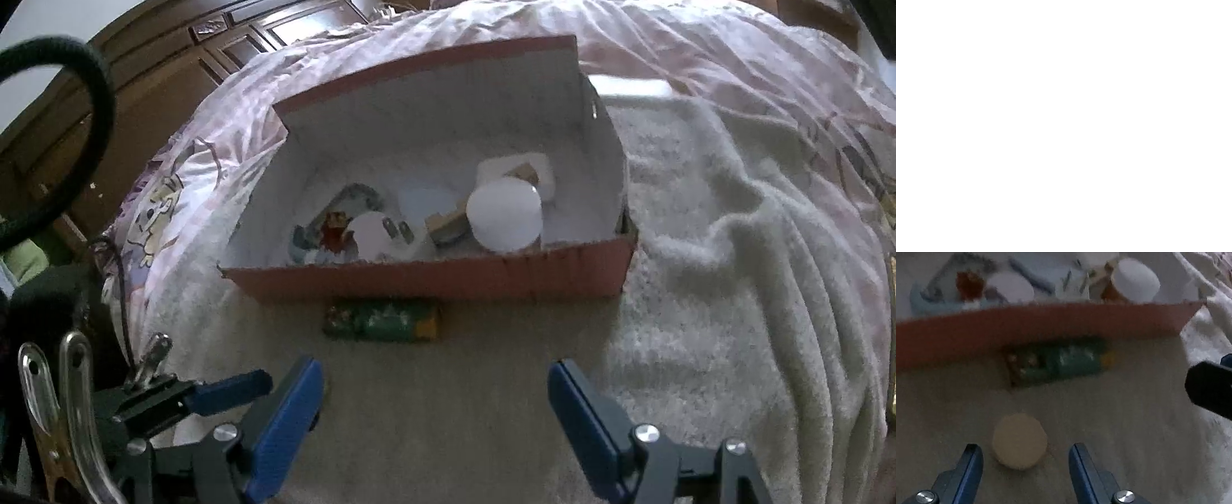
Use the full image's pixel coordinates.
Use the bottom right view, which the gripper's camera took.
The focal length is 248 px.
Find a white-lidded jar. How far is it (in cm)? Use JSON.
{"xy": [1133, 281], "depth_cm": 17.2}
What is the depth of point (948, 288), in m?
0.174
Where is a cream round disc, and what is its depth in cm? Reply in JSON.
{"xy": [1020, 446], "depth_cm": 13.2}
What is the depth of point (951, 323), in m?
0.122
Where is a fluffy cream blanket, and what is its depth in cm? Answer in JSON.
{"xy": [906, 438], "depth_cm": 13.2}
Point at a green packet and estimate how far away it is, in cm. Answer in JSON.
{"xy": [1059, 360], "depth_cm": 16.1}
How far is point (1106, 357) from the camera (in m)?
0.170
